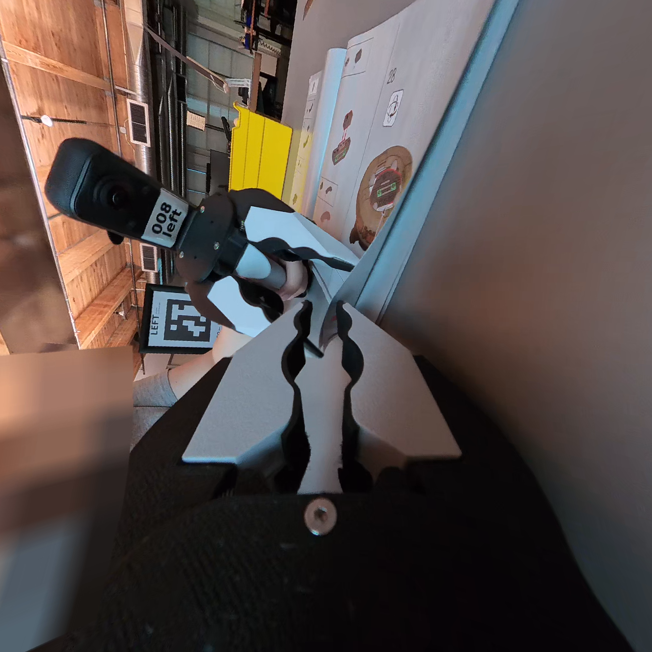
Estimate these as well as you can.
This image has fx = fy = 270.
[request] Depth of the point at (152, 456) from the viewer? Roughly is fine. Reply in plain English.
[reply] From the viewpoint of this photo, the point at (152, 456) is 6cm away.
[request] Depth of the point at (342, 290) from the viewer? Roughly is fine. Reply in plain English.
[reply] From the viewpoint of this photo, the point at (342, 290) is 15cm away.
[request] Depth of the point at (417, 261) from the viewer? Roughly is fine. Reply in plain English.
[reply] From the viewpoint of this photo, the point at (417, 261) is 12cm away.
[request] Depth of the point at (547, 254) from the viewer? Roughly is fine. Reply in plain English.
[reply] From the viewpoint of this photo, the point at (547, 254) is 7cm away.
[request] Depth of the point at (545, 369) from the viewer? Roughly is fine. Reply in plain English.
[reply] From the viewpoint of this photo, the point at (545, 369) is 7cm away.
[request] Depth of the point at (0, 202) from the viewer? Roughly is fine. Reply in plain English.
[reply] From the viewpoint of this photo, the point at (0, 202) is 228cm away.
